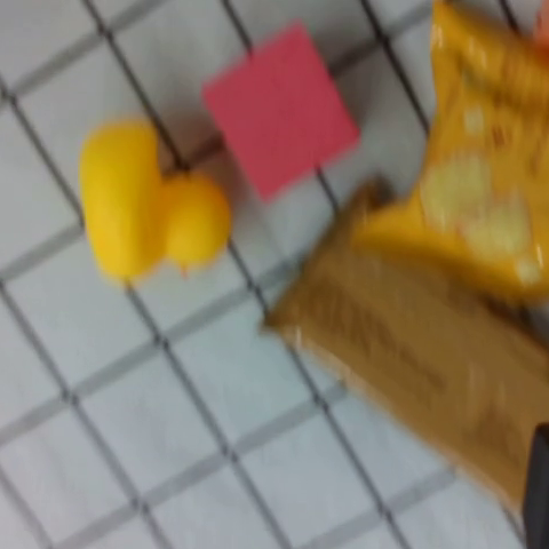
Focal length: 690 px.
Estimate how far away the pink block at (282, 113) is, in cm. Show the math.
True span ≈ 3.9 cm
Edge pixels: (247, 58), (316, 166)
Span in the image = √((316 − 247)² + (166 − 58)²) = 128 px
Distance = focal length × true span / span in the image = 690 × 3.9 / 128 = 21.0 cm
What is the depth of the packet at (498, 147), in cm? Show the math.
True span ≈ 7.7 cm
Edge pixels: (455, 274), (532, 49)
Span in the image = √((532 − 455)² + (274 − 49)²) = 238 px
Distance = focal length × true span / span in the image = 690 × 7.7 / 238 = 22.3 cm
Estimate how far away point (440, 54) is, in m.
0.231
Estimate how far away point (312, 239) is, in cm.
25.8
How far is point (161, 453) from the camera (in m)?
0.274
